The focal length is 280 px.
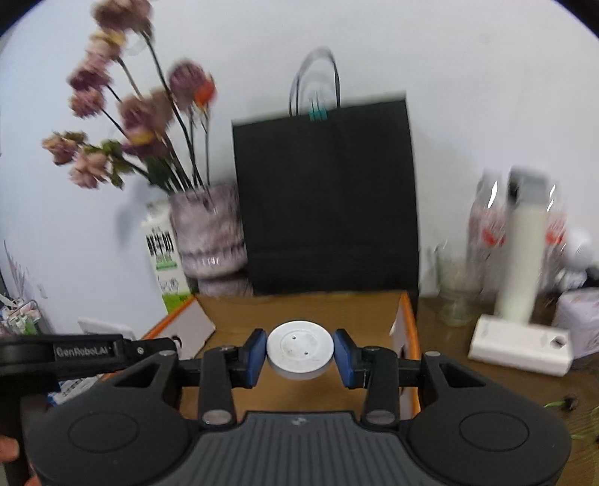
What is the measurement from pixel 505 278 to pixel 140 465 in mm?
420

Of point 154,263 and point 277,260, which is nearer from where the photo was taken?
point 277,260

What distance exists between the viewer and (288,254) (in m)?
0.409

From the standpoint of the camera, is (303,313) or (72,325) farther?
(72,325)

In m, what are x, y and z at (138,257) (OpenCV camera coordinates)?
(-0.436, -0.032, 0.662)

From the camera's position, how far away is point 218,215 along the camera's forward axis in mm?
421

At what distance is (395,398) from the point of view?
6.4 cm

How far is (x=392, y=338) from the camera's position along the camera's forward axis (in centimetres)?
37.7

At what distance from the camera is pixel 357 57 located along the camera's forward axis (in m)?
0.357

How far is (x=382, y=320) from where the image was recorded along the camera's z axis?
1.230 ft

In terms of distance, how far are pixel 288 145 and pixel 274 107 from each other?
0.441 ft

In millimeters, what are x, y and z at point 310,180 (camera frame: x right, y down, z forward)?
(14, -122, 366)

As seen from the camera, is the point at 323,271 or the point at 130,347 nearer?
the point at 130,347

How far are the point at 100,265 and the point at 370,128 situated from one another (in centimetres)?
86.3

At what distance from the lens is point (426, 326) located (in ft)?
1.299

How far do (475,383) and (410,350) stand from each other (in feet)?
0.666

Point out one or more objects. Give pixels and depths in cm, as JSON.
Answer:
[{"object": "white round disc", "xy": [300, 353], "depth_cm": 12.2}]

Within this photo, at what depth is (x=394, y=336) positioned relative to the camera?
0.365 m
